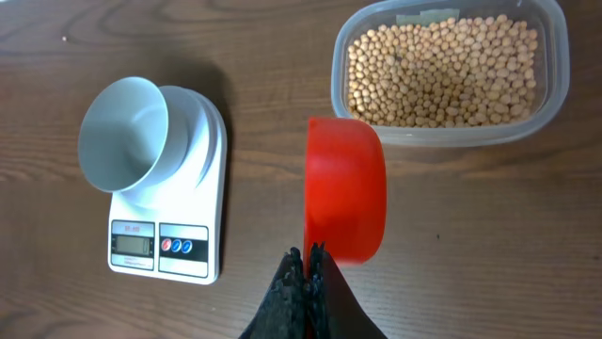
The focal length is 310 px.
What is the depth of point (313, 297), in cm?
6.8
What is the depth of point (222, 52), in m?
0.387
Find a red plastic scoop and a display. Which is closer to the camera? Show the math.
Red plastic scoop: pixel (345, 178), depth ~ 10.7 cm
Display: pixel (133, 245), depth ~ 35.8 cm
Comparison: 10.7 < 35.8
Answer: red plastic scoop
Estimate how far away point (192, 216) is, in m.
0.333
